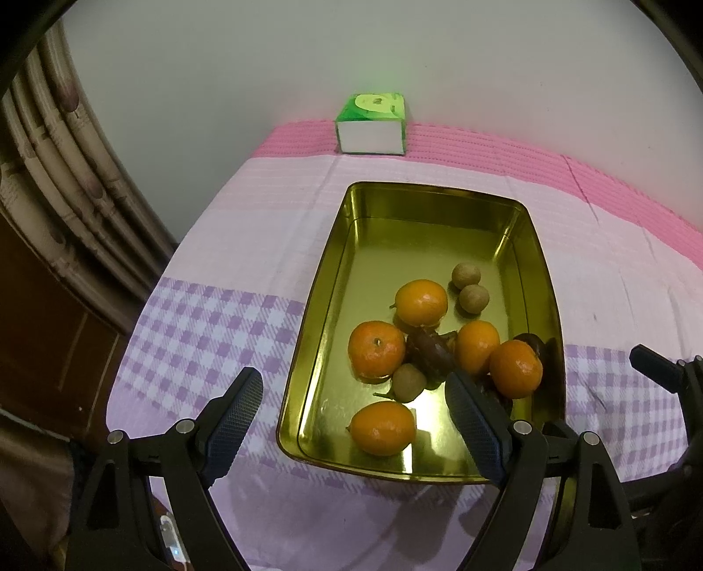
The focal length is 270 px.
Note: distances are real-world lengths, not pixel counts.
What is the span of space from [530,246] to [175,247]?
3.717ft

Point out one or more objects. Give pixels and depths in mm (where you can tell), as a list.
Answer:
- curtain [65,175]
- gold-lined tin [434,189]: 228 mm

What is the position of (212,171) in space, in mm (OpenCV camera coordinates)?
(-365, -334, 586)

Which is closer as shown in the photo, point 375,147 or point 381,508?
point 381,508

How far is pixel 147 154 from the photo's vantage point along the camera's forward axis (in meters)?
0.540

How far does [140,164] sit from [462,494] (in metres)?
1.012

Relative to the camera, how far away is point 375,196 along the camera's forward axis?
0.246 metres

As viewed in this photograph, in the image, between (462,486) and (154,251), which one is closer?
(462,486)

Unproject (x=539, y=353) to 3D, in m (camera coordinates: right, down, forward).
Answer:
(0.129, 0.038, 0.153)

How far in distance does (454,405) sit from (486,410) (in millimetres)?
21

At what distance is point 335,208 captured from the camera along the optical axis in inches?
11.43

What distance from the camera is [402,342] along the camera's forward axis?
17.6 cm

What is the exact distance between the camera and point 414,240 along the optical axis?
252 millimetres

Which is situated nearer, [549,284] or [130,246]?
[549,284]

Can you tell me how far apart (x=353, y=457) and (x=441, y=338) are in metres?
0.099

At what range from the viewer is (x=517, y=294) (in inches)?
8.38

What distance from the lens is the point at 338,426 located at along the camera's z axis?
0.574 ft

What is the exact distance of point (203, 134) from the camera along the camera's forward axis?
19.12 inches
